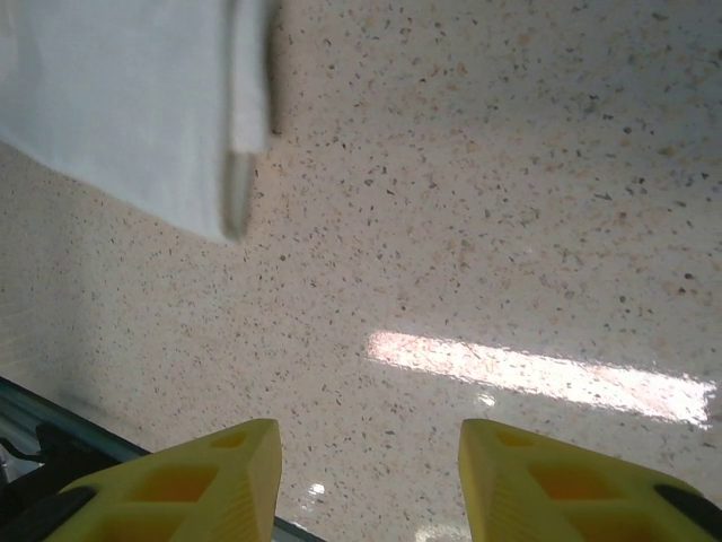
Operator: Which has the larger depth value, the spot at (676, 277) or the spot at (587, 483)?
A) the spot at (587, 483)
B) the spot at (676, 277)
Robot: B) the spot at (676, 277)
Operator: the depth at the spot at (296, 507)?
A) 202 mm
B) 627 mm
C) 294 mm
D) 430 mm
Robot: C) 294 mm
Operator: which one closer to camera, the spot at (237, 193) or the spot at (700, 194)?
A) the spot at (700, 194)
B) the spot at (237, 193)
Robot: A) the spot at (700, 194)
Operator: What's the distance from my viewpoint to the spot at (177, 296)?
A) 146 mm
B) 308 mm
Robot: B) 308 mm
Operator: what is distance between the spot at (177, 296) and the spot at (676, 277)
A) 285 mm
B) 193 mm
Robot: A) 285 mm
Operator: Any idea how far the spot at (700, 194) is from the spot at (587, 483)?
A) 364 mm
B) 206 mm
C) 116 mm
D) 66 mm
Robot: C) 116 mm
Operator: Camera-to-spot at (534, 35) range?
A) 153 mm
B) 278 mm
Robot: A) 153 mm
